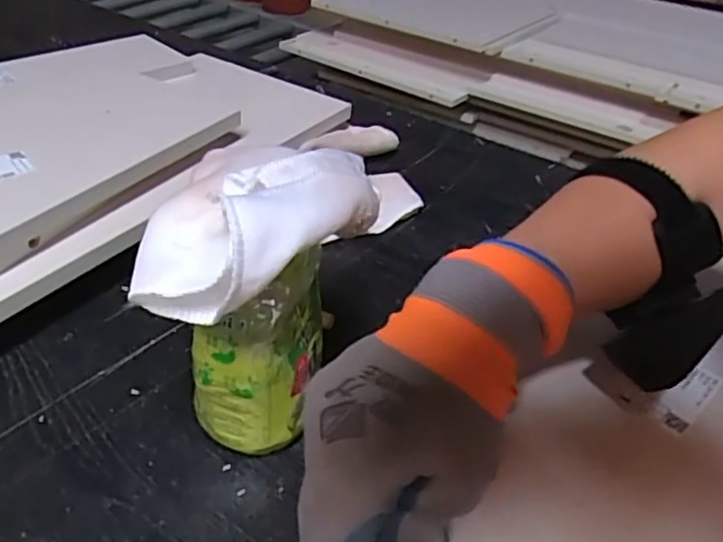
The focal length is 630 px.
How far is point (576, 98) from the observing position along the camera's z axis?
5.267 feet

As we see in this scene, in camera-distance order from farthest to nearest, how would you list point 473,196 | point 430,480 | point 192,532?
point 473,196 → point 192,532 → point 430,480

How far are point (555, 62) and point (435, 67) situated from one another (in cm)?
30.5

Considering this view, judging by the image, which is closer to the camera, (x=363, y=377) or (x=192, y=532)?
(x=363, y=377)

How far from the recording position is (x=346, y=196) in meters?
0.310

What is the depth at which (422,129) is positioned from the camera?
2.696ft

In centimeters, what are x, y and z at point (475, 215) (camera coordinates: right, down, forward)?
(11.9, -6.1, 69.0)

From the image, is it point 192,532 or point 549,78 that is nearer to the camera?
point 192,532

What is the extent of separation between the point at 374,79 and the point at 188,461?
154.9 cm

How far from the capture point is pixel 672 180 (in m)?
0.324

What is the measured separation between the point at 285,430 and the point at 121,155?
50.9cm

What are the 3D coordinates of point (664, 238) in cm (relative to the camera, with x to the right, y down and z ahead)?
(14.3, -1.7, 32.2)

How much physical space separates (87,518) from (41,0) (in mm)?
1096

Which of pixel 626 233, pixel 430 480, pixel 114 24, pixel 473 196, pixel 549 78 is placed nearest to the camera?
pixel 430 480

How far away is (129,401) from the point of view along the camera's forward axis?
0.429m

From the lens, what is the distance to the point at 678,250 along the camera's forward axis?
1.067 ft

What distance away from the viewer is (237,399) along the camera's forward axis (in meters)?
0.368

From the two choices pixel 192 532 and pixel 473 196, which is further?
pixel 473 196

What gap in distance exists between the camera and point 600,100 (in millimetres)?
1591

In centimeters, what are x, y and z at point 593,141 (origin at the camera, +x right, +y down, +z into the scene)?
(59.3, -34.2, 168.8)

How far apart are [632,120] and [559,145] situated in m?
0.197

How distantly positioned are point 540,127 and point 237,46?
58.29 inches

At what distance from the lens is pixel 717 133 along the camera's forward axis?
331 millimetres
